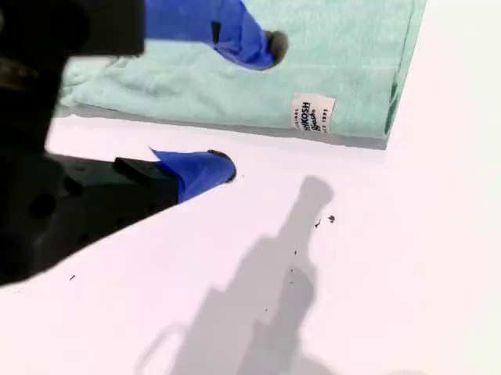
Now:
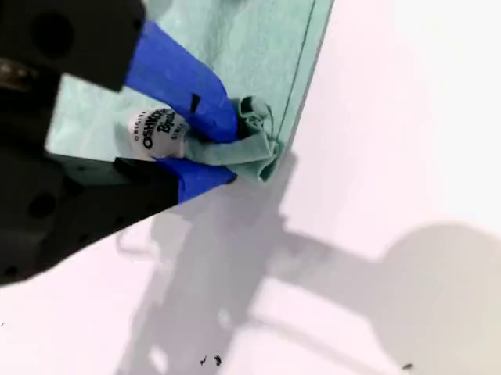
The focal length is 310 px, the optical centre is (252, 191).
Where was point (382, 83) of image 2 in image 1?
[438, 33]
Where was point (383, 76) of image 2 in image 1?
[438, 29]
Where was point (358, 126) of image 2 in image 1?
[425, 56]
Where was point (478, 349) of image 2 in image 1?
out of view
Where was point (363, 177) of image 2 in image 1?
[430, 81]
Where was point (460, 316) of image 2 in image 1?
out of view
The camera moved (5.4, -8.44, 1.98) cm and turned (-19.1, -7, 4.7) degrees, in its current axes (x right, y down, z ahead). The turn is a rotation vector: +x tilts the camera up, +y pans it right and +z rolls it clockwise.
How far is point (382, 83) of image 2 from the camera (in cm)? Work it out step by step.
In image 1: (438, 33)
Lens distortion: small
Corrected for the turn = (438, 33) rotated by (19.1, 7, -4.7) degrees = (542, -187)
Parallax in y = -187 - 83 = -270 px
Pixels from centre = -187 - 191 = -378 px
Depth = (focal length * move down - pixels from centre * move ahead) / parallax = (310 * (-8.44) - (-378) * 1.98) / (-270) = (-2616.4 - (-748.44)) / (-270) = -1867.96 / (-270) = 6.9 cm
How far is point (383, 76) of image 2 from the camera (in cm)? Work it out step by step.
In image 1: (438, 29)
Lens distortion: small
Corrected for the turn = (438, 29) rotated by (19.1, 7, -4.7) degrees = (543, -195)
Parallax in y = -195 - 76 = -271 px
Pixels from centre = -195 - 191 = -386 px
Depth = (focal length * move down - pixels from centre * move ahead) / parallax = (310 * (-8.44) - (-386) * 1.98) / (-271) = (-2616.4 - (-764.28)) / (-271) = -1852.12 / (-271) = 6.8 cm
